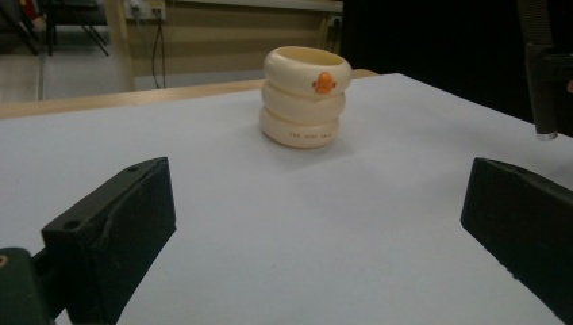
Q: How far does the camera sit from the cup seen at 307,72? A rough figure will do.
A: 30 centimetres
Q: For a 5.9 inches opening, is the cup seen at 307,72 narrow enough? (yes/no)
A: yes
